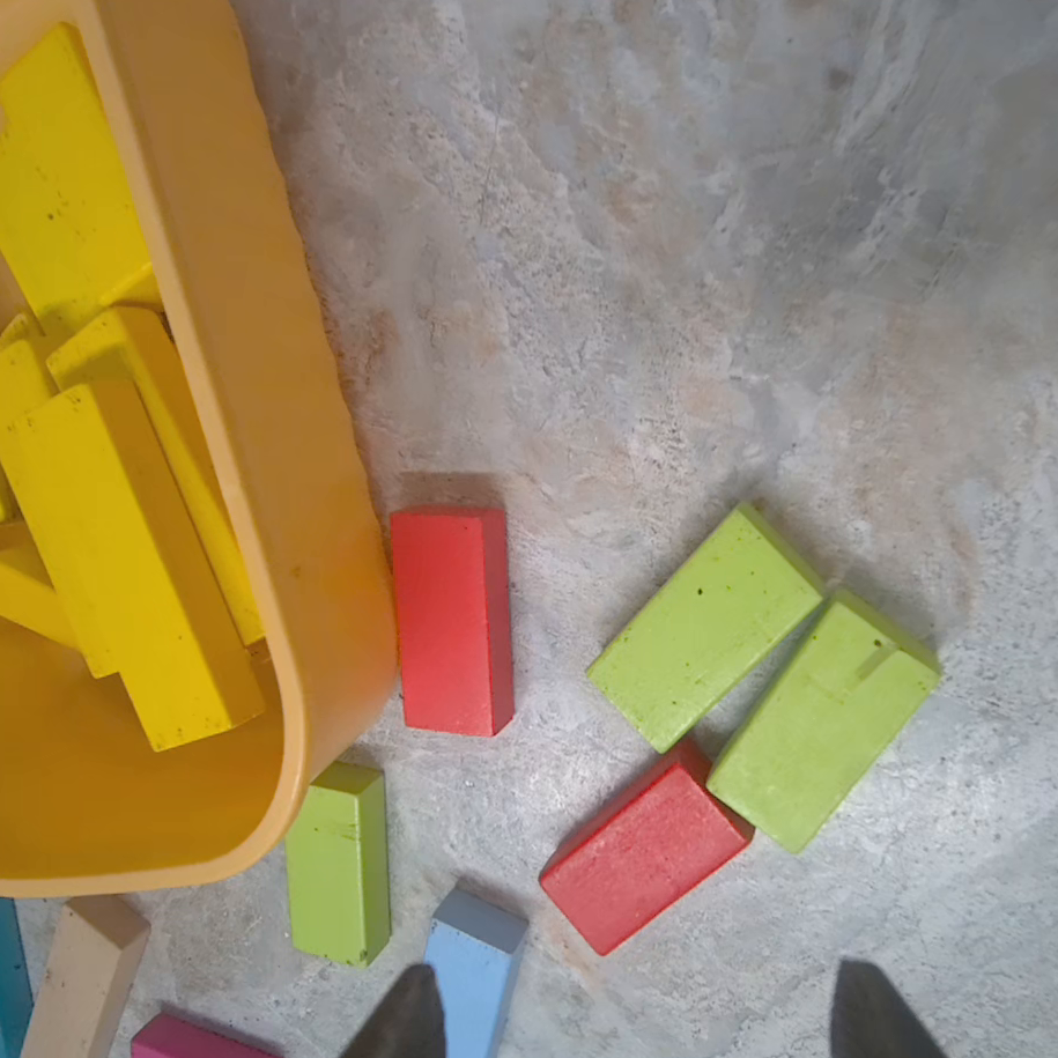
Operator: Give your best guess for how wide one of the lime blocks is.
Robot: 3.0 centimeters
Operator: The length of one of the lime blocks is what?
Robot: 6.1 centimeters
